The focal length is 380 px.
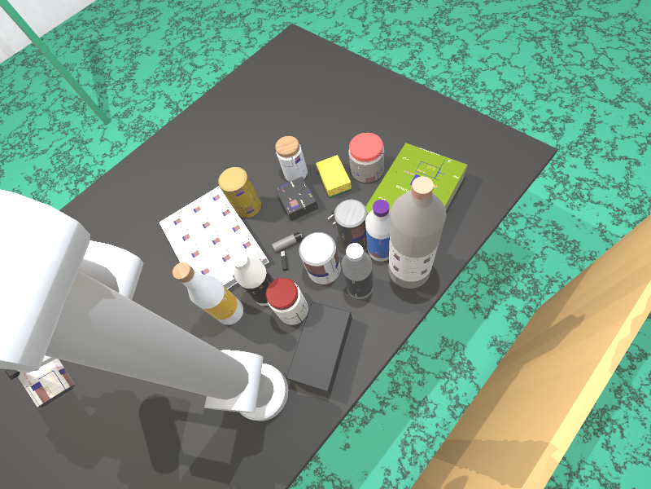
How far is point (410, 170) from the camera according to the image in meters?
0.873

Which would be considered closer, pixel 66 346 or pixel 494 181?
pixel 66 346

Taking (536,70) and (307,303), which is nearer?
(307,303)

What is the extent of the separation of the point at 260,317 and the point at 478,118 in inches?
28.97

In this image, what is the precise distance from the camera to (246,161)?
1.023m

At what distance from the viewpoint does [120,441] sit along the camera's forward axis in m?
0.745

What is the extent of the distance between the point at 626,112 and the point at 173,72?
2.585 metres

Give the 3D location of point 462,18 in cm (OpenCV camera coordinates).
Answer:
(84.4, -138.9, 235.1)

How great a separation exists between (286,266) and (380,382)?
838 millimetres

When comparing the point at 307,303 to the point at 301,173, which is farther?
the point at 301,173

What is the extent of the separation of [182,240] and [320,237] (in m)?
0.358

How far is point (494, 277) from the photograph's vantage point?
5.247 ft

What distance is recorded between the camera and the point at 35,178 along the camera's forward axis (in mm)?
2218

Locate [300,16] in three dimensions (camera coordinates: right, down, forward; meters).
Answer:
(-0.167, -1.531, 2.573)

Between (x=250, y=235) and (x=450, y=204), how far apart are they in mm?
469

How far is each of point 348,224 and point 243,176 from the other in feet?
0.878

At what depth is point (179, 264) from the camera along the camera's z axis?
2.094 ft

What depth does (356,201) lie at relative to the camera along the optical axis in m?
0.777

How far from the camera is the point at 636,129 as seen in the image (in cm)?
183.0

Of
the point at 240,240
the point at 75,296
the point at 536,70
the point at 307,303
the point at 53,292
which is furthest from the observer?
the point at 536,70

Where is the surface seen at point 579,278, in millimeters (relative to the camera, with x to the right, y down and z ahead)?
(759, 101, 1141)

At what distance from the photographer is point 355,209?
76.8 cm

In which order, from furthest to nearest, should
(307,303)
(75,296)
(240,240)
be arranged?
(240,240)
(307,303)
(75,296)
